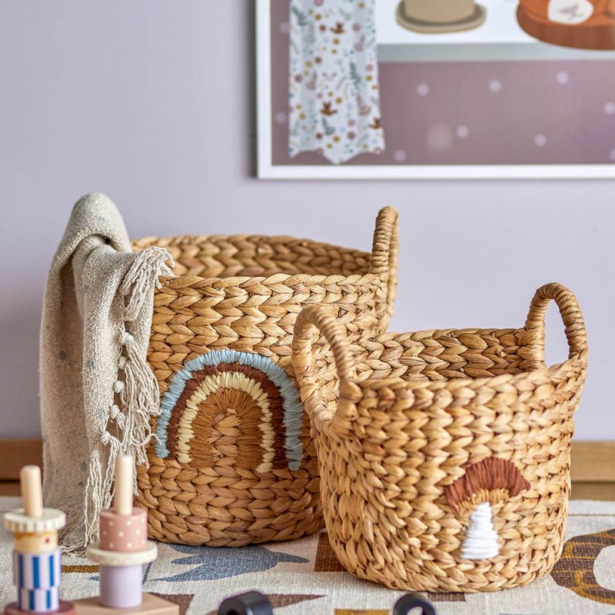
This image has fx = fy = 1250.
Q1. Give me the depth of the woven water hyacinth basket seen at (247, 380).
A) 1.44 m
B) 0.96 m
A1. A

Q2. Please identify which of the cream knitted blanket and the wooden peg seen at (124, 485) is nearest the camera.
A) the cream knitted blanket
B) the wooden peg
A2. B

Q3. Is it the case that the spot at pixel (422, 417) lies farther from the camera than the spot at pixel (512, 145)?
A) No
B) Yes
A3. A

